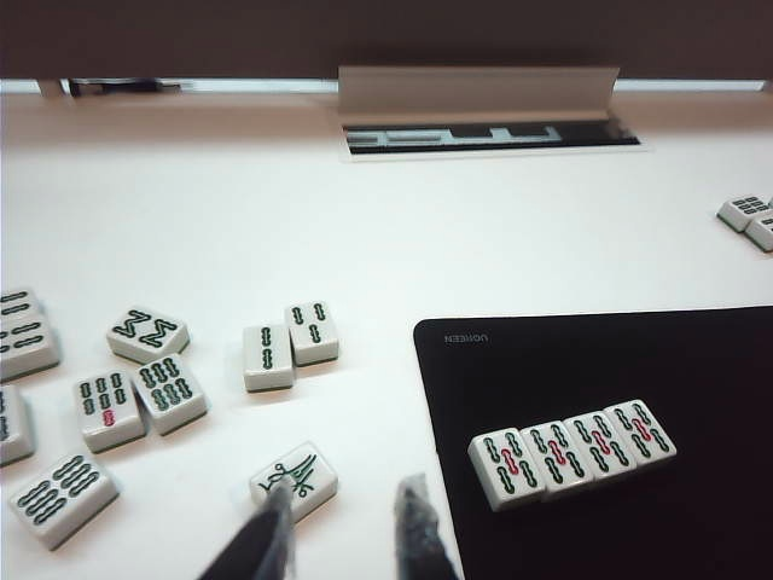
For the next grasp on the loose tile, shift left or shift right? Left.
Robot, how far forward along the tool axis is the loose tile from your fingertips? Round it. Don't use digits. Seven inches.
